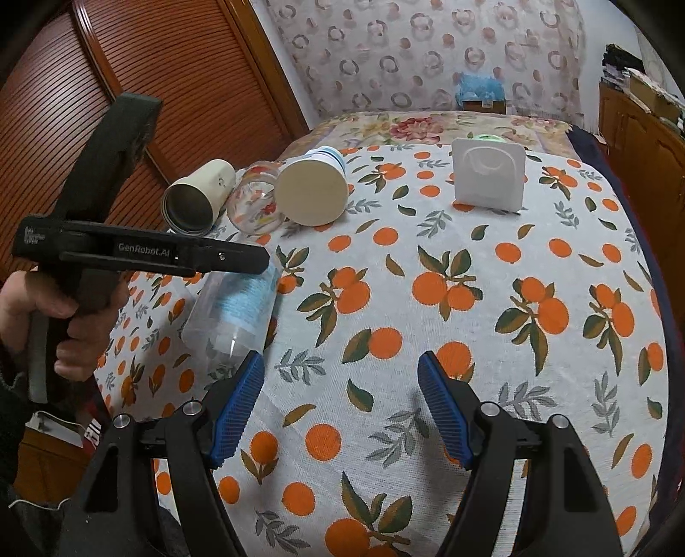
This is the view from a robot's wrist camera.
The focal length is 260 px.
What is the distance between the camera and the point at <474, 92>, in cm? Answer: 126.5 cm
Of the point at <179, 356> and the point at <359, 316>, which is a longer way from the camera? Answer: the point at <179, 356>
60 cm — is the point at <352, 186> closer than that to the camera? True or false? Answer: true
